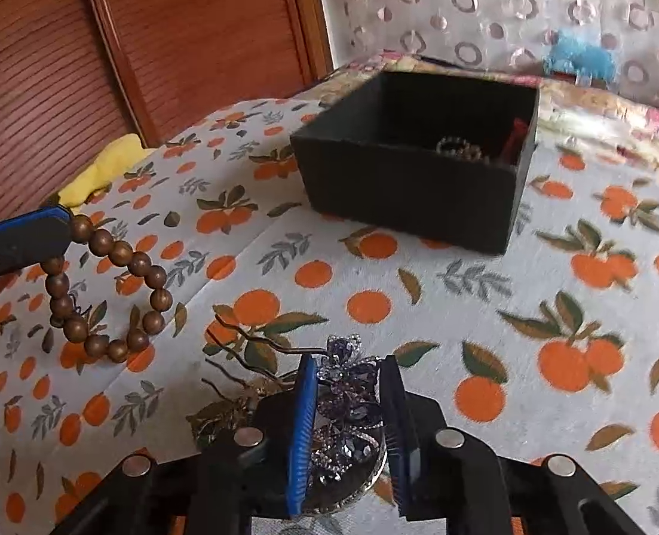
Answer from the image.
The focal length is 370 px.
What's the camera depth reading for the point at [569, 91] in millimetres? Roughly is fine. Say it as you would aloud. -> Nine hundred sixty millimetres
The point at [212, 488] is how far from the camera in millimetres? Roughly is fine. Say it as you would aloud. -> Sixty-one millimetres
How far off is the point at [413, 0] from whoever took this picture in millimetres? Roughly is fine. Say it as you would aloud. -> One thousand six hundred eleven millimetres
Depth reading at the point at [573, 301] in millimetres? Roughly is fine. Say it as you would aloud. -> One hundred fifty-four millimetres
